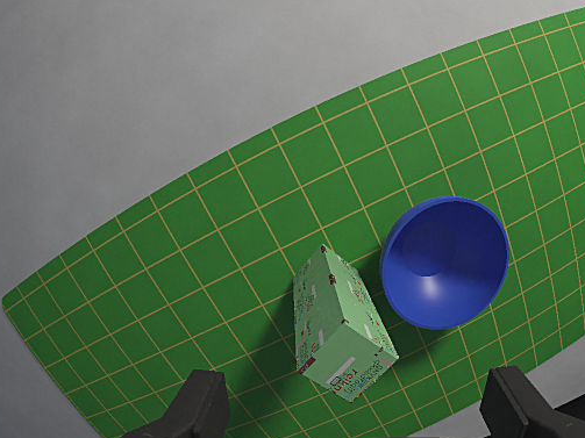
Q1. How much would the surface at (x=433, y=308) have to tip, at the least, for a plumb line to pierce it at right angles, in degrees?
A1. 63 degrees

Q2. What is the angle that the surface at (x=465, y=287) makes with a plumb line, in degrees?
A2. 34 degrees

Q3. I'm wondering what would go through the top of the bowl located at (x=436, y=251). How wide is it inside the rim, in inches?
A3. 3.6 inches

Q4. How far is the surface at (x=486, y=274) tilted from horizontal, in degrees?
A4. 70 degrees

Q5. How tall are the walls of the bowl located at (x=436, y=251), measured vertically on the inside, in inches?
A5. 1.6 inches

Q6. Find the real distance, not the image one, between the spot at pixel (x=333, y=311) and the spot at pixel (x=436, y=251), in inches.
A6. 5.4 inches

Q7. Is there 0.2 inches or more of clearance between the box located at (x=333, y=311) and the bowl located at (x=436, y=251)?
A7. yes

